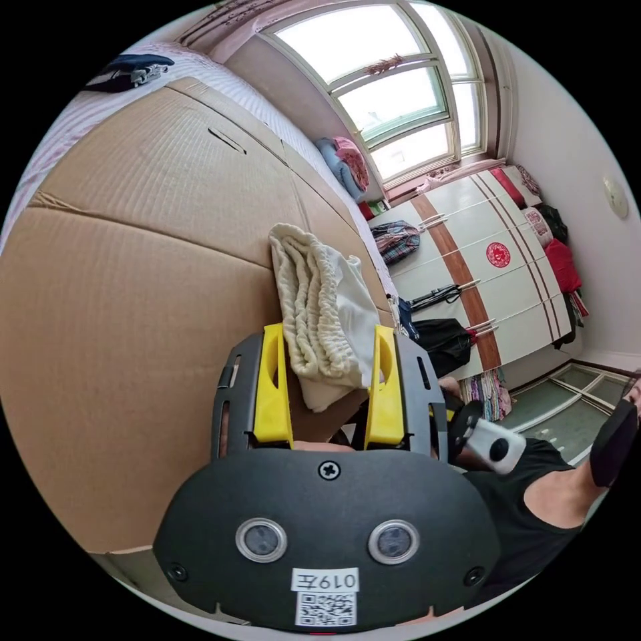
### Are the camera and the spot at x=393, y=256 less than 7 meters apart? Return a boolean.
True

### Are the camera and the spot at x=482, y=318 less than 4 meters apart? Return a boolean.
True

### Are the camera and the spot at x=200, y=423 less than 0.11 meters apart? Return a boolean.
False

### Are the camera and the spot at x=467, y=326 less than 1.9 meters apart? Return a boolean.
False

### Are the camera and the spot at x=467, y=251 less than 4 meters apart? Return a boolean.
True

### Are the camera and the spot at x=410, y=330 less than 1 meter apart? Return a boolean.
False

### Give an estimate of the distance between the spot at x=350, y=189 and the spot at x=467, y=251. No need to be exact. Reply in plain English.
Best guess: 2.2 meters.

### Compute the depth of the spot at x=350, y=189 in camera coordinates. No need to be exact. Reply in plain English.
Looks like 2.1 meters.

